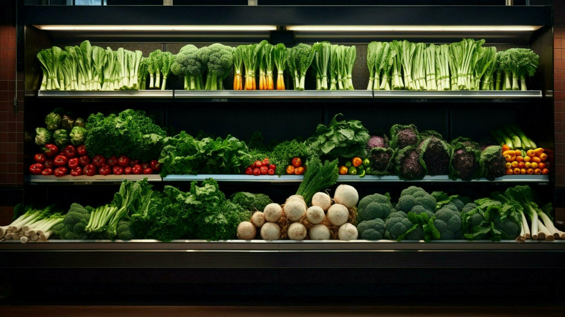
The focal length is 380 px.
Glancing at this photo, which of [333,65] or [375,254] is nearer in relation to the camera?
[375,254]

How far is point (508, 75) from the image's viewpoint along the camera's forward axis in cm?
426

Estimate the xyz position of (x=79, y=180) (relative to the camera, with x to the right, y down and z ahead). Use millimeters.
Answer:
(-2108, 227, 3996)

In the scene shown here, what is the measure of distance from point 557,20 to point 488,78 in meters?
0.88

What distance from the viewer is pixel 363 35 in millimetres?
4547

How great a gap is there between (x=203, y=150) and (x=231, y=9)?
4.94ft

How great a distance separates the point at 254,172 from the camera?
4008 millimetres

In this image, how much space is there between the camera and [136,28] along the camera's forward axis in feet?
13.6

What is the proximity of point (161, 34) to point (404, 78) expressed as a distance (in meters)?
2.86

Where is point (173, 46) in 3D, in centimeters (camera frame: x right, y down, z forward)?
(-133, -137, 470)

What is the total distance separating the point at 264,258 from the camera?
3.61 metres

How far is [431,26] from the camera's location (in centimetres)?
403

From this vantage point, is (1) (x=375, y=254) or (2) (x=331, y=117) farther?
(2) (x=331, y=117)

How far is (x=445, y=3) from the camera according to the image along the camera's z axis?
493 cm

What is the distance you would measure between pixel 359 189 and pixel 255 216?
150 cm

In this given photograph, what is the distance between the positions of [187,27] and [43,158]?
2067 mm

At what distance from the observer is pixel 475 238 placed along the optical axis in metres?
3.74

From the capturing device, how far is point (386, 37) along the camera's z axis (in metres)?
4.59

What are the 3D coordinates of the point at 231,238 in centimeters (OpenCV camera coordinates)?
(-51, 80, 383)

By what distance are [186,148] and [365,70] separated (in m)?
2.35
